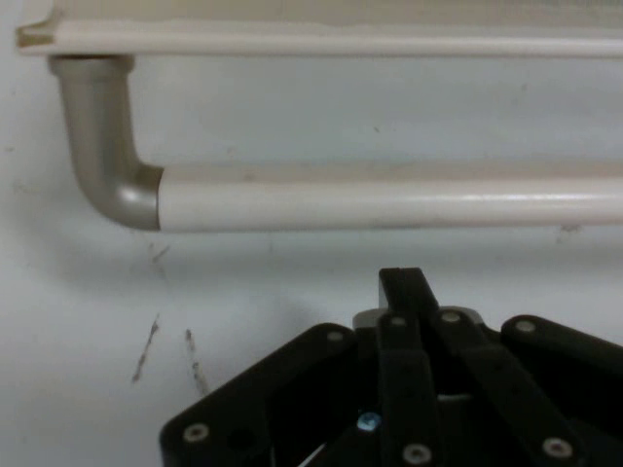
Find the depth of the spot at pixel (x=65, y=365). Answer in millimeters.
Around 245 millimeters
Which one is closer up, the spot at pixel (x=366, y=153) or the spot at pixel (x=500, y=379)?
The spot at pixel (x=500, y=379)
The spot at pixel (x=213, y=223) — depth (millimeters)?
Around 164 millimeters
Which lies at the greater depth: the spot at pixel (x=60, y=176) or the spot at pixel (x=545, y=440)?
The spot at pixel (x=60, y=176)
Depth to the spot at pixel (x=296, y=248), please. Answer in millimeters.
Around 275 millimeters
Q: distance between the spot at pixel (x=60, y=176) and the spot at pixel (x=500, y=379) (millimeters)?
Around 238 millimeters
